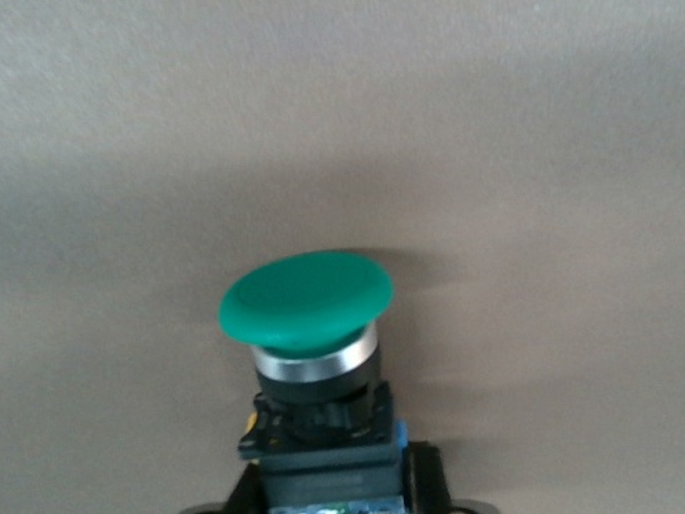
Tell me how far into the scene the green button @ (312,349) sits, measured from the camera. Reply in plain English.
Maybe 11.2 centimetres.
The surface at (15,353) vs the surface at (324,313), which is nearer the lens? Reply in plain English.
Pretty sure it's the surface at (324,313).
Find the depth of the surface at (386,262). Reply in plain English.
Close to 13.7 centimetres.
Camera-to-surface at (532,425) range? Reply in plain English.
I'd estimate 15.0 centimetres.
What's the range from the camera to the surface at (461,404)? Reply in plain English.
I'd say 14.9 centimetres.
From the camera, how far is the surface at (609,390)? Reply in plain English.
It's about 14.6 centimetres away.
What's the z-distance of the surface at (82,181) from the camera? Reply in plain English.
That's 13.4 centimetres.
